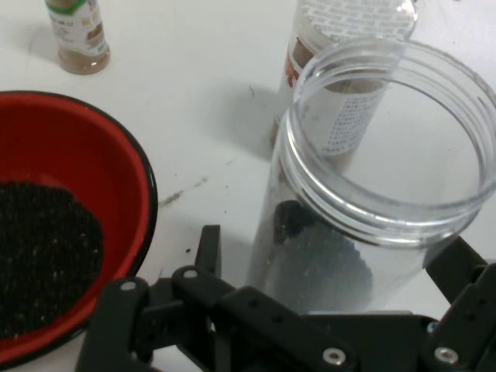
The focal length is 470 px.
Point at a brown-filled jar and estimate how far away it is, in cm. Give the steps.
Location: (76, 18)
Opposite edges: (56, 39), (102, 28)
Size in pixels = sqrt((102 - 56)^2 + (39 - 28)^2) = 47 px
Physical size: about 3.3 cm
Distance from the camera = focal length * physical size / size in pixels = 470 * 3.3 / 47 = 33.0 cm
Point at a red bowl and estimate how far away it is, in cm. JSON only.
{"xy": [59, 142], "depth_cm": 28.6}
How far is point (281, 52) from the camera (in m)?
0.396
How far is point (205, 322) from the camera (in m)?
0.130
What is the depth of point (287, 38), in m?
0.406
